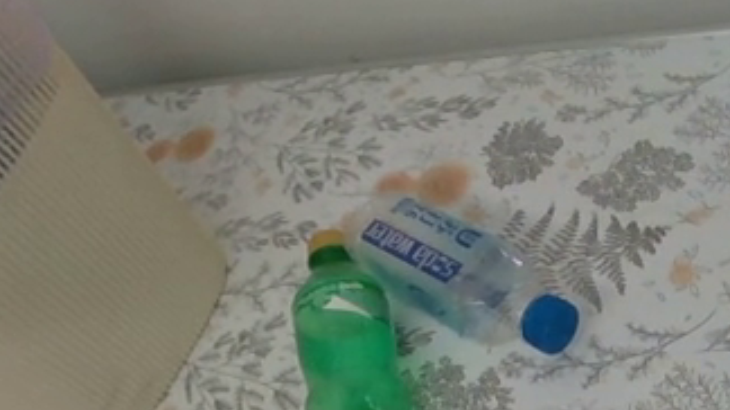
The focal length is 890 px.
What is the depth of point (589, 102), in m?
0.631
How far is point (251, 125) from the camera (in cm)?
76.3
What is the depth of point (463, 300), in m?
0.519
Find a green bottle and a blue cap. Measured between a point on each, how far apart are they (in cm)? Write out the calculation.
Green bottle: pixel (361, 408), depth: about 49.8 cm
Blue cap: pixel (550, 318), depth: about 49.9 cm
Gap in the image plane: about 11.7 cm
Depth gap = 49.9 - 49.8 = 0.1 cm
Straight-line distance = sqrt(gap in the image plane^2 + depth gap^2) = sqrt(11.7^2 + 0.1^2) = 11.7 cm
